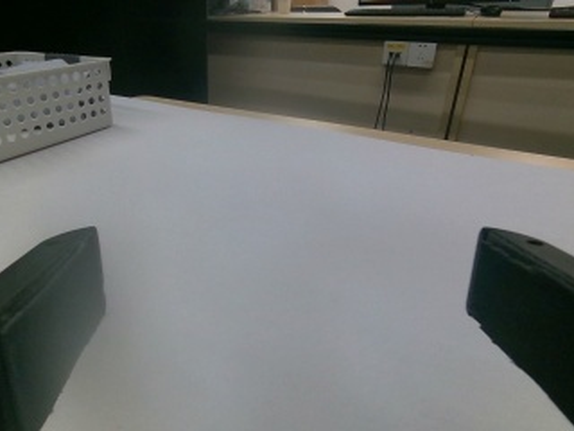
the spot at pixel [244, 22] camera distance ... 160.5 centimeters
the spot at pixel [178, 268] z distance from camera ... 23.9 centimeters
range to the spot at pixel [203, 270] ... 23.9 centimeters
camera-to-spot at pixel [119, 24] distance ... 98.6 centimeters
